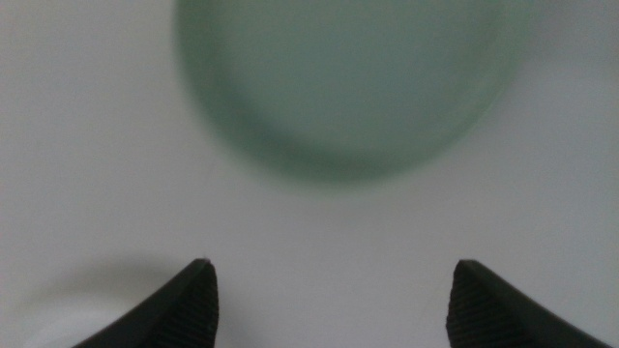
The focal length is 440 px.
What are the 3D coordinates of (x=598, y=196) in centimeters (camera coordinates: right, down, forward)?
(14.2, 1.0, 21.1)

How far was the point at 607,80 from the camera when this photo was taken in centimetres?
21.5

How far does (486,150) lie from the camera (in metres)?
0.222

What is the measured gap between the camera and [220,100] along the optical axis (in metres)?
0.253

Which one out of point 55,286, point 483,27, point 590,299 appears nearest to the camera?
point 590,299

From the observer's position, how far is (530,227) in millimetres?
215

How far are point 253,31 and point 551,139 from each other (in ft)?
0.555

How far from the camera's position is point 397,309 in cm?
22.2

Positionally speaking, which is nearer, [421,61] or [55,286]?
[421,61]

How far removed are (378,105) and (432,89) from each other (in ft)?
0.095

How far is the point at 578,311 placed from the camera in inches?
8.15

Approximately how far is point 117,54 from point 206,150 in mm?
86

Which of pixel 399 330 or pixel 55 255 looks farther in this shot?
pixel 55 255

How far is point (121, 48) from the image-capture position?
0.887ft

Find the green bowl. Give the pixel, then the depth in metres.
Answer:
(349, 87), 0.238 metres

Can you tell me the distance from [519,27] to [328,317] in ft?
0.587

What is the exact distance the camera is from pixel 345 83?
0.239 meters

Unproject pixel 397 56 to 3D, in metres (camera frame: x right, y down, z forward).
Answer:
(0.051, -0.064, 0.235)
